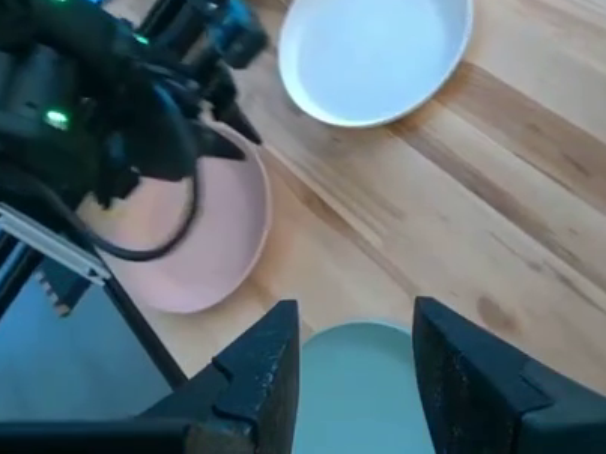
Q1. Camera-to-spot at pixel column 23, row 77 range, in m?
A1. 0.275 m

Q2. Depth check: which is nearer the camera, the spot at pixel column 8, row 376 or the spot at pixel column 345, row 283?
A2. The spot at pixel column 345, row 283

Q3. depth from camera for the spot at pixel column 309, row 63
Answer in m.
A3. 0.497 m

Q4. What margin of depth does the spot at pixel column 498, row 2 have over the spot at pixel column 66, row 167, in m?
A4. 0.131 m

